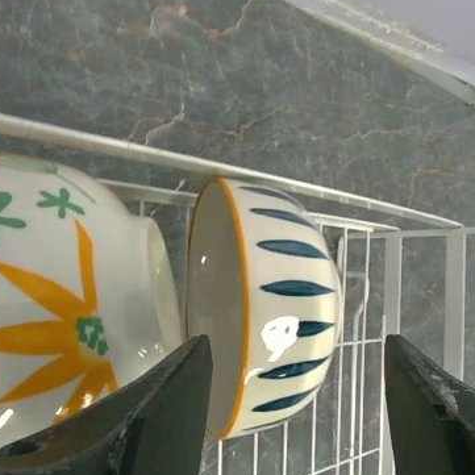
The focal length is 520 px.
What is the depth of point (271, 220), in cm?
19.0
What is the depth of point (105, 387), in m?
0.137
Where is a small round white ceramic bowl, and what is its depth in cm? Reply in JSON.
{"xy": [262, 271], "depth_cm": 17.8}
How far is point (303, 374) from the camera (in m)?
0.191
